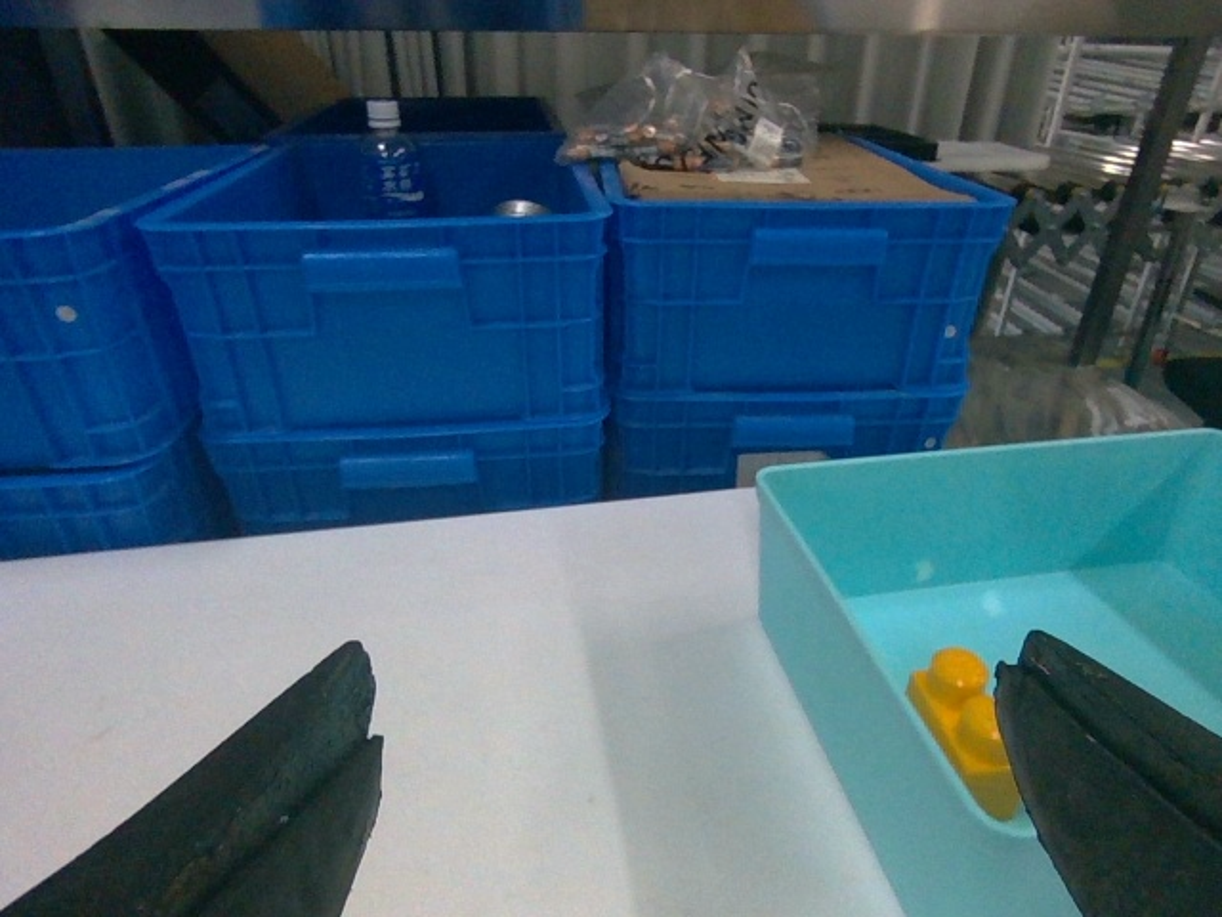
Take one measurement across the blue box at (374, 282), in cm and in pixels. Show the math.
Physical span ~ 29.1 cm
Edges: (173, 291), (600, 273)
Span in pixels = sqrt((600 - 173)**2 + (291 - 273)**2) = 427 px
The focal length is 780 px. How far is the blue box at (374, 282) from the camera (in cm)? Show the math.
Distance from the camera = focal length * physical span / span in pixels = 780 * 29.1 / 427 = 53.2 cm
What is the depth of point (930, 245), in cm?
60.6
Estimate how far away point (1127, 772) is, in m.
0.081
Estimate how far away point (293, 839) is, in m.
0.079
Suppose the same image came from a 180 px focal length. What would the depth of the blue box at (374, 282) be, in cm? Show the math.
Distance from the camera = focal length * physical span / span in pixels = 180 * 29.1 / 427 = 12.3 cm
